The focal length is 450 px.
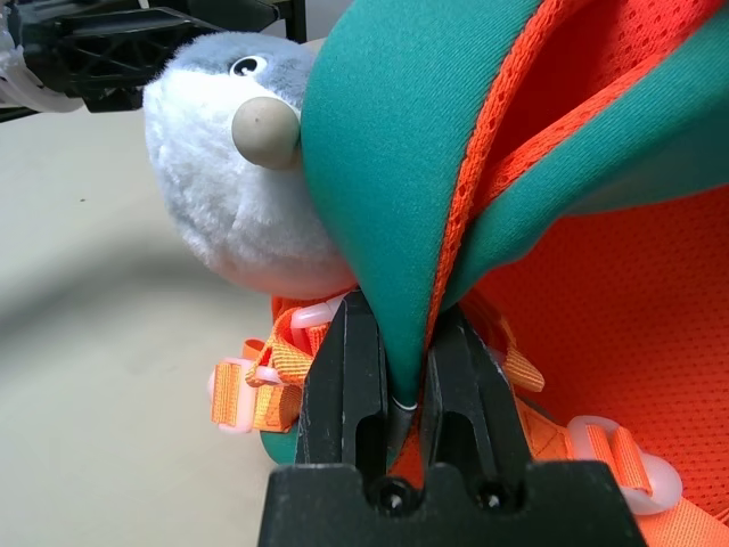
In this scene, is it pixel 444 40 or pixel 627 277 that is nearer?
pixel 444 40

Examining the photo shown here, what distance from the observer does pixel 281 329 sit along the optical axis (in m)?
0.132

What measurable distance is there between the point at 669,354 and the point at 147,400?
282mm

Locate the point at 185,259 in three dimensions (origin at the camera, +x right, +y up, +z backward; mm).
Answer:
(-151, 12, -397)

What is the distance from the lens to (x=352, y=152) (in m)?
0.082

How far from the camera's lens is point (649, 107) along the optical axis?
0.216ft

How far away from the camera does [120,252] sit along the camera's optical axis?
0.405m

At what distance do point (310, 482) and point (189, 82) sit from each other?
11.1 centimetres

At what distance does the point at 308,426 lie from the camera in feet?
0.248

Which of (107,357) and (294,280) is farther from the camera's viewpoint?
(107,357)

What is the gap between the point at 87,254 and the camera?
403 millimetres

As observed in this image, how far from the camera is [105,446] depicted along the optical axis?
26.3cm

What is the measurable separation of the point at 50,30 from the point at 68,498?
0.791 feet

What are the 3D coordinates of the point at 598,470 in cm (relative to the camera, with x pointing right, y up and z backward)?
(3.4, -2.8, -6.2)

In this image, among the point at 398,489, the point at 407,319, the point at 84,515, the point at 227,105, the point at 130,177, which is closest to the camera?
the point at 398,489

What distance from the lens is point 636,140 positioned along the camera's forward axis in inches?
2.58

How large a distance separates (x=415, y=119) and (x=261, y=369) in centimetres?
9.3

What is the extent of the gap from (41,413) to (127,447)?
0.218 feet

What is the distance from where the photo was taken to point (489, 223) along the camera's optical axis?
7.6cm

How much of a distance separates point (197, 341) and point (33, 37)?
201 mm

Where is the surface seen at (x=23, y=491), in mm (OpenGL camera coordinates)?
(-180, -119, -243)

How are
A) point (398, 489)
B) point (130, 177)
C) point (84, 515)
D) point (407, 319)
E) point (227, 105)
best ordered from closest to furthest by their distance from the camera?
1. point (398, 489)
2. point (407, 319)
3. point (227, 105)
4. point (84, 515)
5. point (130, 177)

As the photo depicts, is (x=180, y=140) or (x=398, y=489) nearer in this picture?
(x=398, y=489)
